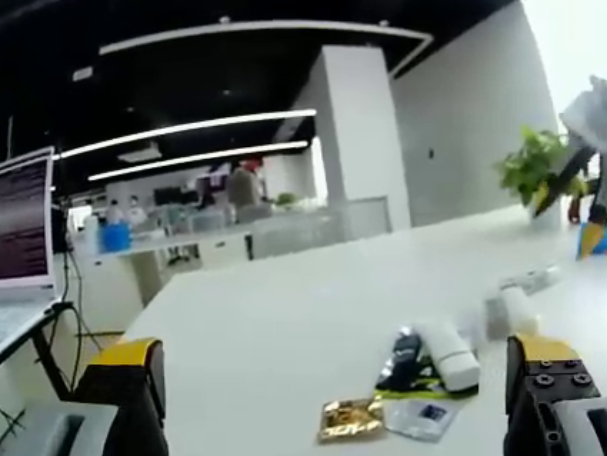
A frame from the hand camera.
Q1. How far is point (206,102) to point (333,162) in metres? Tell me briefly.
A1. Going straight from point (206,102) to point (333,162) covers 2.1 m.

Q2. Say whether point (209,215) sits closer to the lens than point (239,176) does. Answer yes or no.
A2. Yes

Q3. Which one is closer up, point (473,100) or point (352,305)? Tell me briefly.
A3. For point (473,100) versus point (352,305), closer to the camera is point (352,305).

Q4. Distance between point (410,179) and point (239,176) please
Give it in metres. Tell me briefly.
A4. distance from point (410,179) to point (239,176) is roughly 2.4 m

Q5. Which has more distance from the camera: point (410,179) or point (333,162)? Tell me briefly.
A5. Given point (333,162) and point (410,179), the farther one from the lens is point (410,179).

